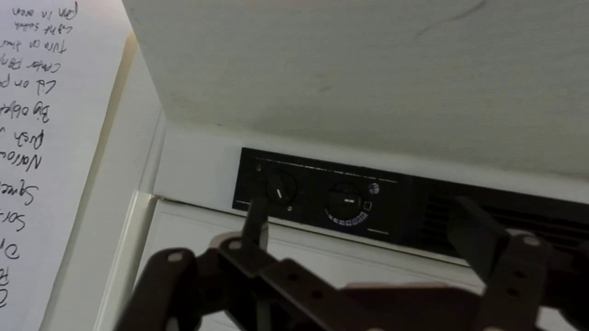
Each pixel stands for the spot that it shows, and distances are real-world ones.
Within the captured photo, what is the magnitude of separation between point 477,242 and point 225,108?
185mm

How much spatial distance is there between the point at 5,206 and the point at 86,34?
0.631 feet

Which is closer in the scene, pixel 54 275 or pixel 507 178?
pixel 507 178

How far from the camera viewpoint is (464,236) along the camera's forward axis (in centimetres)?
14.5

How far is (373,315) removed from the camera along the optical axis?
75mm

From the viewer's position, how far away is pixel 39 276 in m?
0.315

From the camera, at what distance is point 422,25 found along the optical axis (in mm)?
148

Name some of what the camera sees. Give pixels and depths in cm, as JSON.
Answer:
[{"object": "paper list", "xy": [50, 137], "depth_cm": 33.9}, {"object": "black control panel", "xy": [313, 184], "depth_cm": 25.4}]

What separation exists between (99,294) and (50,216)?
0.094 metres

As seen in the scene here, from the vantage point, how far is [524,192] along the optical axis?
0.718 feet

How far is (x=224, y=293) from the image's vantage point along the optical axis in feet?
0.379

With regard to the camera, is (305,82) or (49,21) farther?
(49,21)

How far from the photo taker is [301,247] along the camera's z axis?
0.859 ft

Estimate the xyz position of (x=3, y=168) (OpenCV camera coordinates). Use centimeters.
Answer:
(-30.0, 0.0, 34.6)

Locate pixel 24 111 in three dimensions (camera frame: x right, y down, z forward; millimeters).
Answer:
(-284, -59, 353)

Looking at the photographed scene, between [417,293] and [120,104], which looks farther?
[120,104]

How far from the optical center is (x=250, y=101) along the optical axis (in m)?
0.234

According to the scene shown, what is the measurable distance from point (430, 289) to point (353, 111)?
0.448 ft
